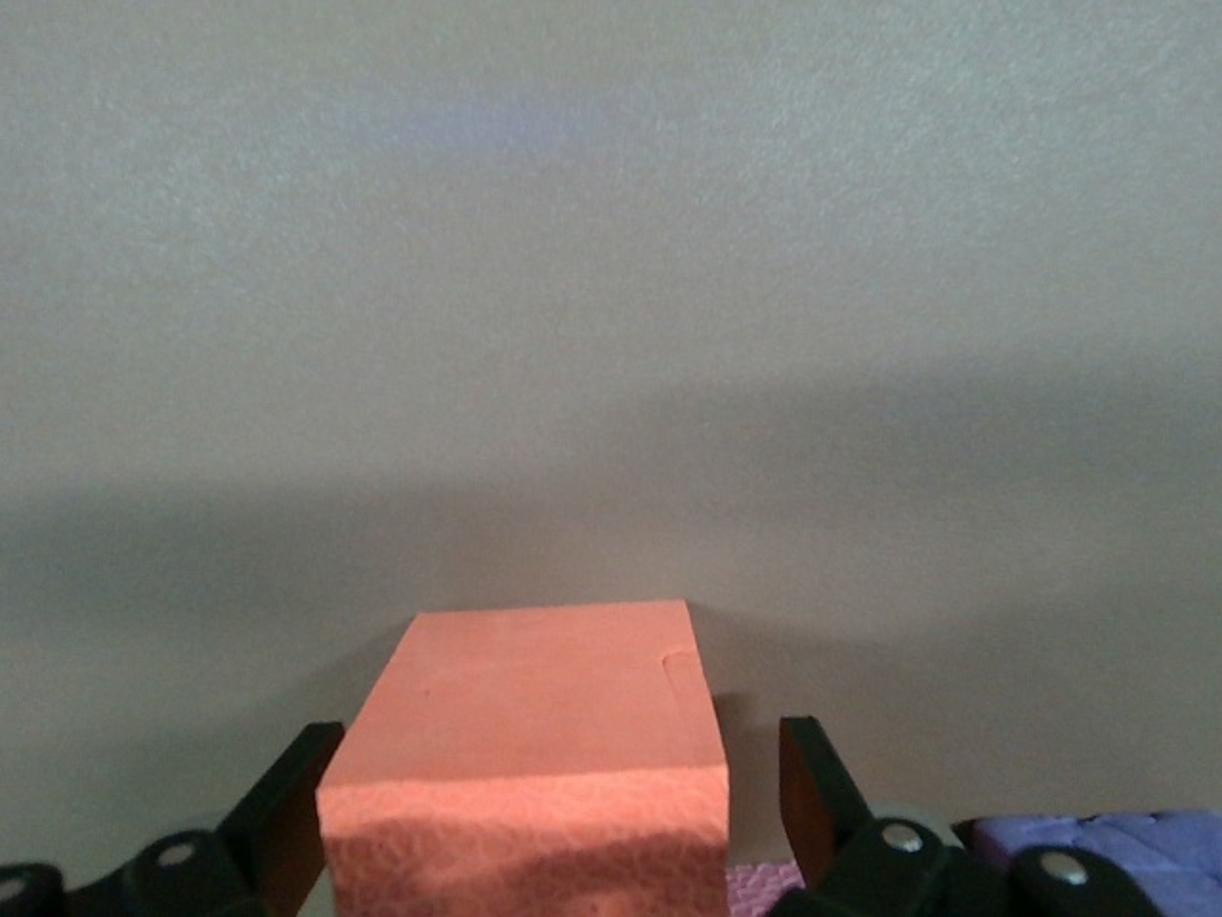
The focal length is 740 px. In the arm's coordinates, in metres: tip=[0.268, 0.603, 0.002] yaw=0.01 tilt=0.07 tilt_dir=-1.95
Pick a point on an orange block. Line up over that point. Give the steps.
Orange block: at (526, 734)
Where the gripper would land: (568, 717)
Gap right in the picture ≈ -0.003 m
Gap up in the picture ≈ 0.024 m (as if seen from straight overhead; perspective puts the point's pixel below the landing spot)
Picture right, in the arm's axes = (cos(yaw), sin(yaw)) = (cos(0.01), sin(0.01)) = (1.000, 0.010)
Picture up, in the arm's axes = (-sin(yaw), cos(yaw)) = (-0.010, 1.000)
Move = gap right · picture right + gap up · picture up = -0.003 · (1.000, 0.010) + 0.024 · (-0.010, 1.000) = (-0.003, 0.024) m
New position = tip + move = (0.268, 0.603) + (-0.003, 0.024) = (0.265, 0.627) m
Distance to move = √((-0.003)² + 0.024²) = 0.024 m
Already lined up (within 0.02 m)? 0.024 ≥ 0.02, so no
